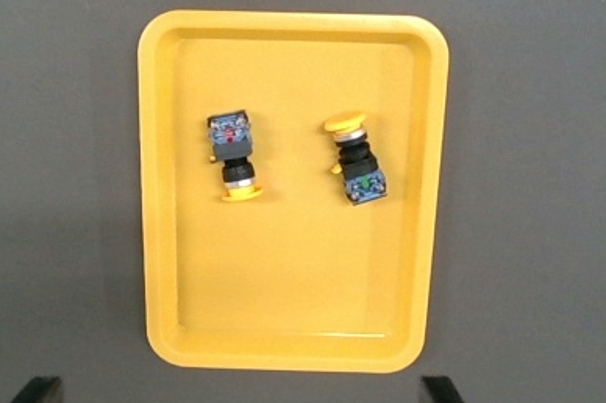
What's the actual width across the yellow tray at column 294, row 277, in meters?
It's about 0.261m across.
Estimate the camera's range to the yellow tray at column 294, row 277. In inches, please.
23.1in, roughly.
